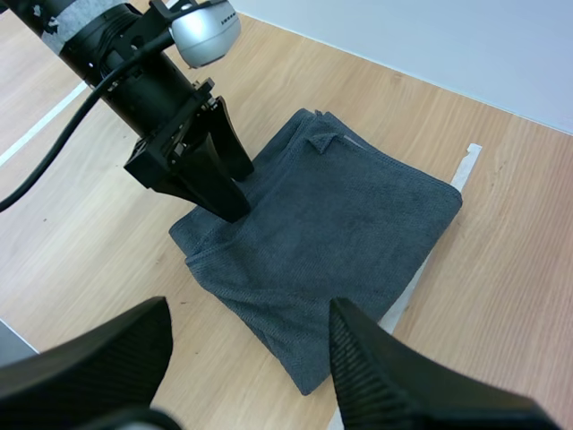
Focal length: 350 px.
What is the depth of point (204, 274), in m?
0.295
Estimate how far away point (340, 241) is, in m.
0.306
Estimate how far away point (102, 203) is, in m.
0.356
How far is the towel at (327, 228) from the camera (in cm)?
32.1
